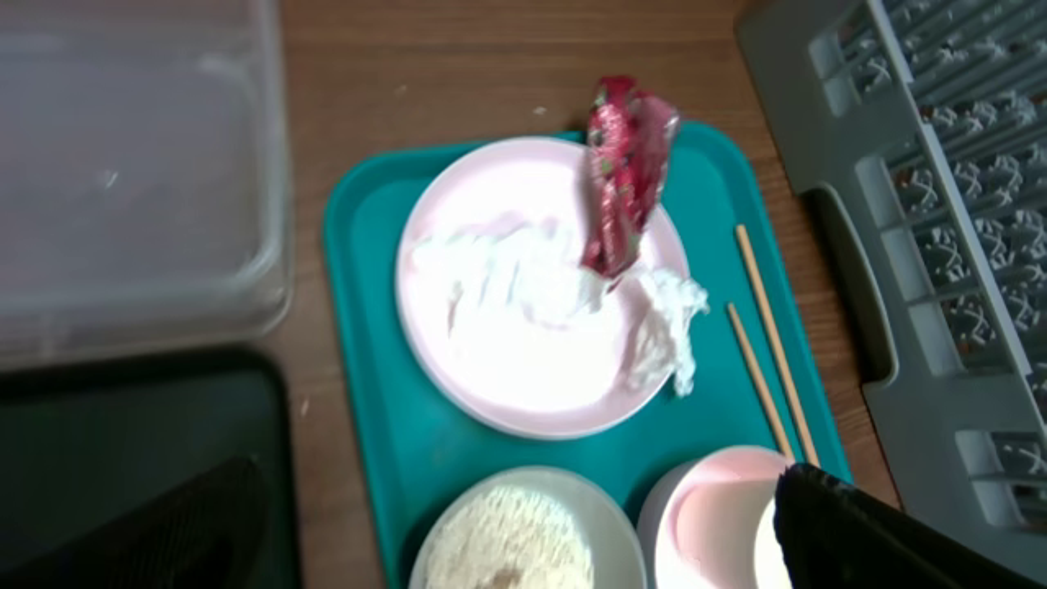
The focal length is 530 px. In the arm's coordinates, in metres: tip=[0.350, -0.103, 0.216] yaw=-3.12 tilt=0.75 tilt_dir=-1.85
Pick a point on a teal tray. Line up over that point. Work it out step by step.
Teal tray: pixel (431, 450)
Spot straight below the gripper: (417, 447)
Offset right in the picture ~ 0.008 m
Offset up in the picture ~ -0.002 m
Picture right, in the arm's axes = (cos(yaw), sin(yaw)) = (cos(-3.12), sin(-3.12)) = (-1.000, -0.022)
Picture up, in the arm's axes = (-sin(yaw), cos(yaw)) = (0.022, -1.000)
Move = offset right * picture right + offset up * picture up = 0.008 * (-1.000, -0.022) + (-0.002) * (0.022, -1.000) = (-0.008, 0.002) m
New position = tip + move = (0.350, -0.103) + (-0.008, 0.002) = (0.342, -0.101) m
Length of the move = sqrt((-0.008)**2 + 0.002**2) = 0.008 m
Lined up before the move (within 0.02 m)? 0.008 < 0.02, so yes
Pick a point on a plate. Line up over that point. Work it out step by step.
Plate: pixel (540, 383)
Spot straight below the gripper: (417, 447)
Offset right in the picture ~ 0.071 m
Offset up in the picture ~ 0.038 m
Picture right, in the arm's axes = (cos(yaw), sin(yaw)) = (cos(-3.12), sin(-3.12)) = (-1.000, -0.022)
Picture up, in the arm's axes = (-sin(yaw), cos(yaw)) = (0.022, -1.000)
Move = offset right * picture right + offset up * picture up = 0.071 * (-1.000, -0.022) + 0.038 * (0.022, -1.000) = (-0.070, -0.040) m
New position = tip + move = (0.350, -0.103) + (-0.070, -0.040) = (0.280, -0.143) m
Length of the move = sqrt((-0.070)**2 + (-0.040)**2) = 0.081 m
Lined up before the move (within 0.02 m)? 0.081 >= 0.02, so no
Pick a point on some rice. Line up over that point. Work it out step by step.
Rice: pixel (511, 542)
Spot straight below the gripper: (417, 447)
Offset right in the picture ~ 0.052 m
Offset up in the picture ~ -0.049 m
Picture right, in the arm's axes = (cos(yaw), sin(yaw)) = (cos(-3.12), sin(-3.12)) = (-1.000, -0.022)
Picture up, in the arm's axes = (-sin(yaw), cos(yaw)) = (0.022, -1.000)
Move = offset right * picture right + offset up * picture up = 0.052 * (-1.000, -0.022) + (-0.049) * (0.022, -1.000) = (-0.053, 0.048) m
New position = tip + move = (0.350, -0.103) + (-0.053, 0.048) = (0.297, -0.055) m
Length of the move = sqrt((-0.053)**2 + 0.048**2) = 0.072 m
Lined up before the move (within 0.02 m)? 0.072 >= 0.02, so no
